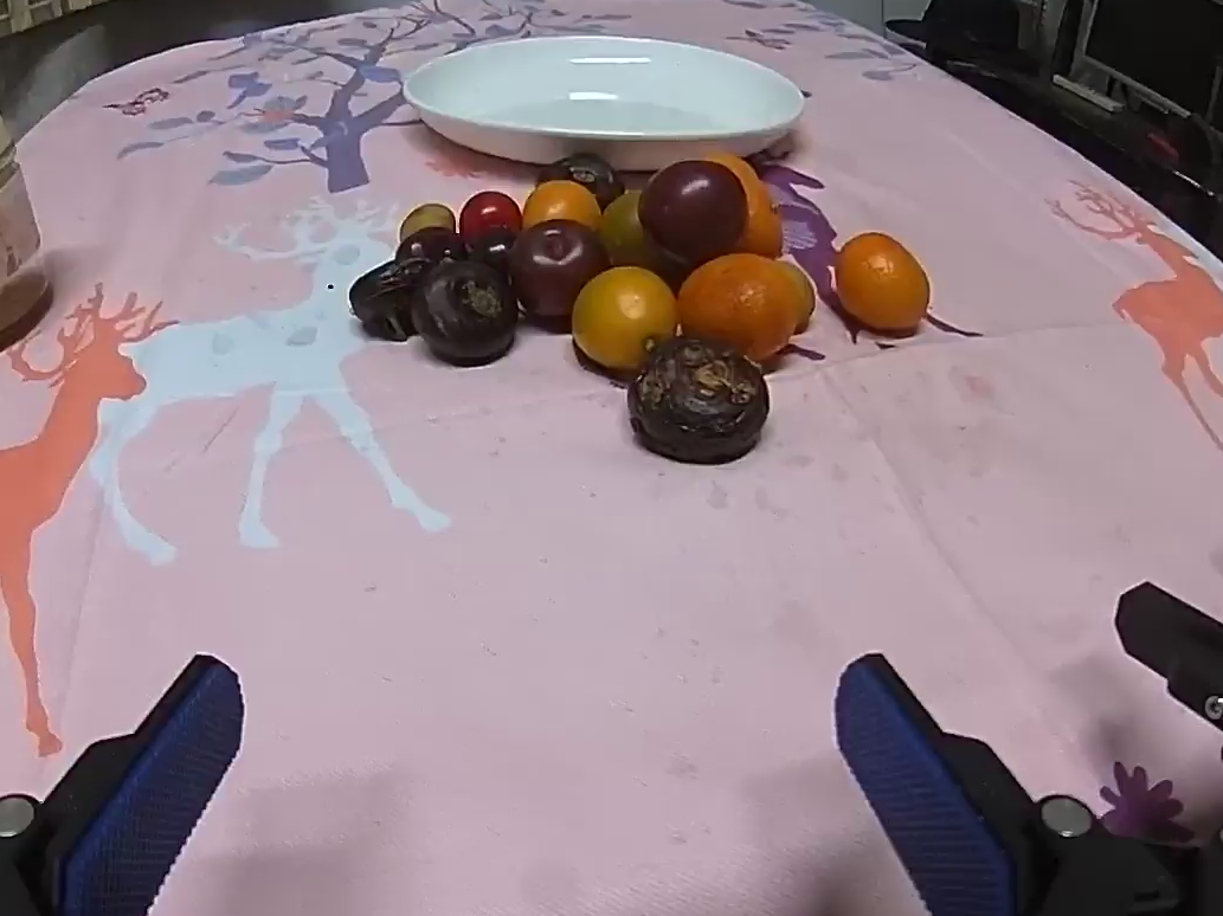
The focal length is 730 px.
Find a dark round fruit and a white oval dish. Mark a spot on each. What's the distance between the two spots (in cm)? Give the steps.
Dark round fruit: at (695, 401), depth: about 21.5 cm
White oval dish: at (629, 102), depth: about 46.6 cm
Difference across the image: about 23.5 cm
Depth difference = 46.6 - 21.5 = 25.1 cm
Distance = sqrt(difference across the image^2 + depth difference^2) = sqrt(23.5^2 + 25.1^2) = 34.4 cm
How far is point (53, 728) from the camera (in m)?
0.159
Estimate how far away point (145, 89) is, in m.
0.576
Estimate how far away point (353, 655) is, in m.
0.179
